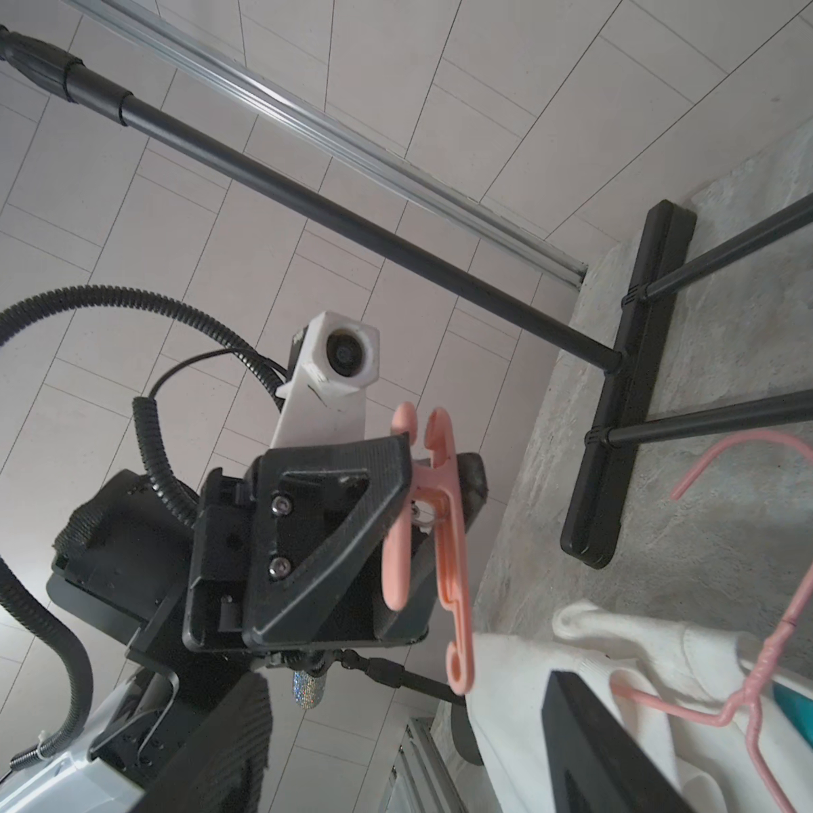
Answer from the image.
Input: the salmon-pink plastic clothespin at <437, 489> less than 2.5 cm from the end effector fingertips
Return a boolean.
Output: false
